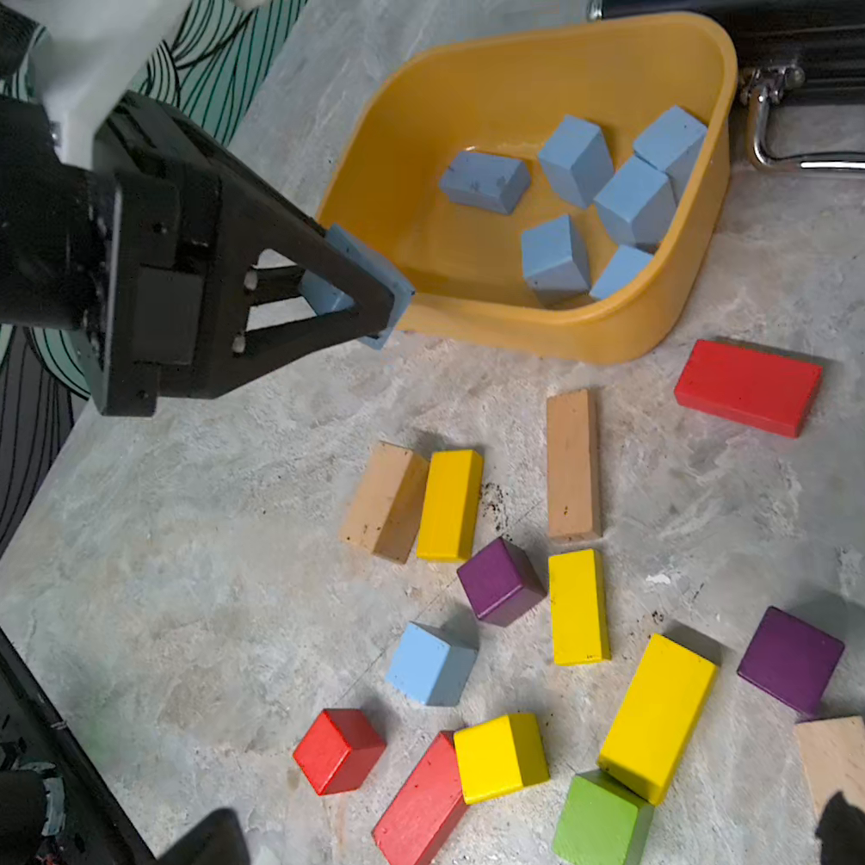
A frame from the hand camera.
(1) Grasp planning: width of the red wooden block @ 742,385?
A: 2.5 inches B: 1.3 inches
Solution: B
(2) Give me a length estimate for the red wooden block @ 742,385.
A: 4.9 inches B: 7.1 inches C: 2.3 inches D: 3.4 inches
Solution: C
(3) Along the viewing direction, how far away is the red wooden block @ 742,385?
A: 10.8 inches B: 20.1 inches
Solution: A
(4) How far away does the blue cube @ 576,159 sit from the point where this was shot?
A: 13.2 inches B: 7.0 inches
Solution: A
